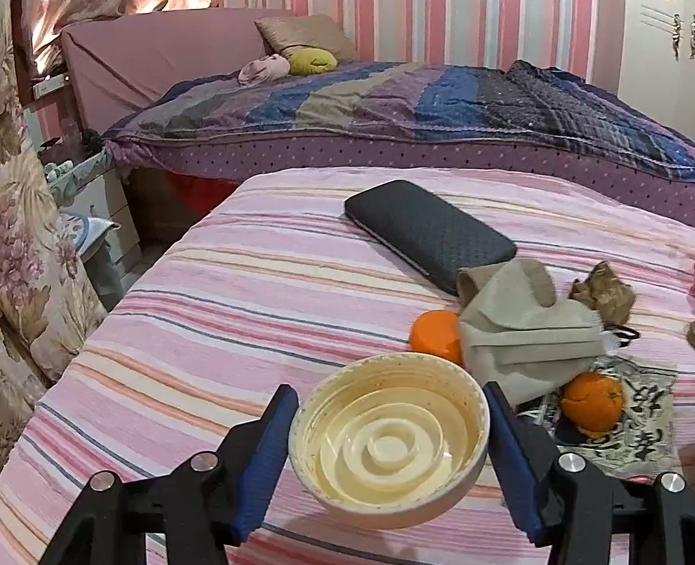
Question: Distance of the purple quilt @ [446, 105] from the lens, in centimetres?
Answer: 80.6cm

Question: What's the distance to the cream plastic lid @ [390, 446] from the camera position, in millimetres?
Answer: 95mm

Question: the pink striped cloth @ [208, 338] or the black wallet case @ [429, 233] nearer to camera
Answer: The pink striped cloth

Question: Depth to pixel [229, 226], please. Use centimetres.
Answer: 35.4cm

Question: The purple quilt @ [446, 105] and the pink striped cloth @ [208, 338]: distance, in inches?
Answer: 31.9in

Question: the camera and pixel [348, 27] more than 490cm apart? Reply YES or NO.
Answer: NO

